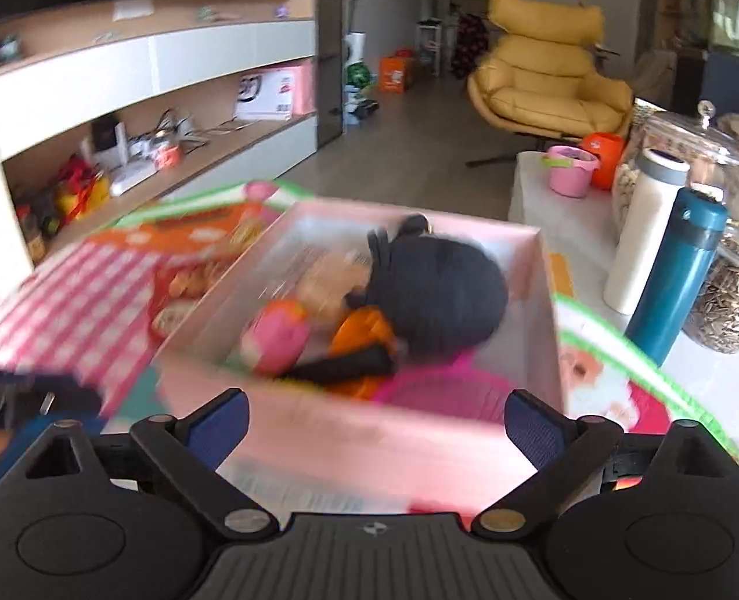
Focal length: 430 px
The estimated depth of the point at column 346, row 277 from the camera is 30.5 cm.
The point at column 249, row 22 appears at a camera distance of 142.3 cm.
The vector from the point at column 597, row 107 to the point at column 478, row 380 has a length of 182.9 cm.
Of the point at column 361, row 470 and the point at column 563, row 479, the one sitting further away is the point at column 361, row 470.
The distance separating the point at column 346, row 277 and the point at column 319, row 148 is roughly 223.2 cm.
